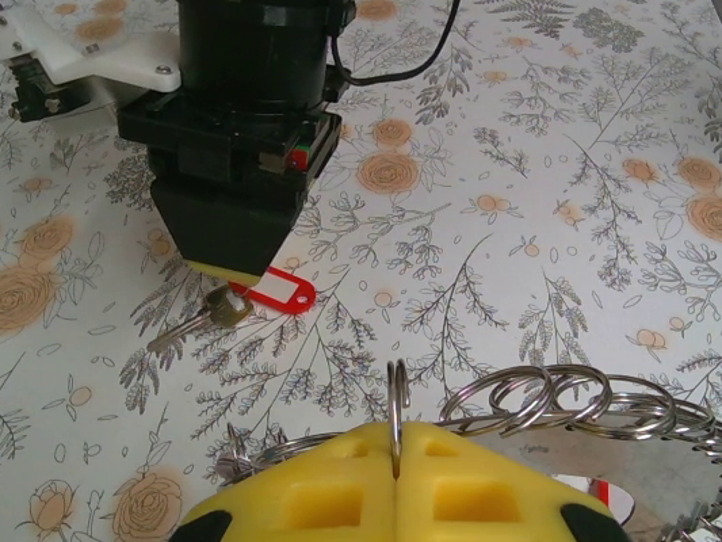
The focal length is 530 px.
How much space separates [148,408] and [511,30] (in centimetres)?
40.3

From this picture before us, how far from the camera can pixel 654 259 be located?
0.937ft

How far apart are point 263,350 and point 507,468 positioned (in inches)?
7.85

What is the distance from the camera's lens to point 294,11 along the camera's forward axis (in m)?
0.178

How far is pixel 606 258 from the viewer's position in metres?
0.287

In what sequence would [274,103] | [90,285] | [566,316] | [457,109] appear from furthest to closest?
1. [457,109]
2. [90,285]
3. [566,316]
4. [274,103]

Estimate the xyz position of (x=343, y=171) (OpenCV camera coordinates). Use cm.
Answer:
(-1.1, -6.4, 33.7)

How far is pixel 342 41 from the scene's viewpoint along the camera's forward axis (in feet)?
1.423

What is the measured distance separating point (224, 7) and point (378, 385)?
16.7cm

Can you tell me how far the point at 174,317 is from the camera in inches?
10.74

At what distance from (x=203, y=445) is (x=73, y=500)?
53 mm

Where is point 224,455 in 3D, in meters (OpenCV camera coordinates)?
(-0.058, 0.079, 0.229)

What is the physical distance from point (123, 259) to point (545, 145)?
0.271 meters

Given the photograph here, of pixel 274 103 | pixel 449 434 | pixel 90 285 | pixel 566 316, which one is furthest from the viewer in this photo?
pixel 90 285

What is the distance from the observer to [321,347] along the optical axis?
0.259 meters

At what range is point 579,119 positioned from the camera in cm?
36.3

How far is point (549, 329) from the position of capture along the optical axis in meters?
0.261

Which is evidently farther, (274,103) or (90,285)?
(90,285)

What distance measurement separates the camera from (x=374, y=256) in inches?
11.54

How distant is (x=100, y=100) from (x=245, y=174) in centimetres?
7.3

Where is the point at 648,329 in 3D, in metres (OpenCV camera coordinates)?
(0.145, 0.030, 0.259)

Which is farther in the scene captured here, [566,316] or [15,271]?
[15,271]

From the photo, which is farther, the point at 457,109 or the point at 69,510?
the point at 457,109
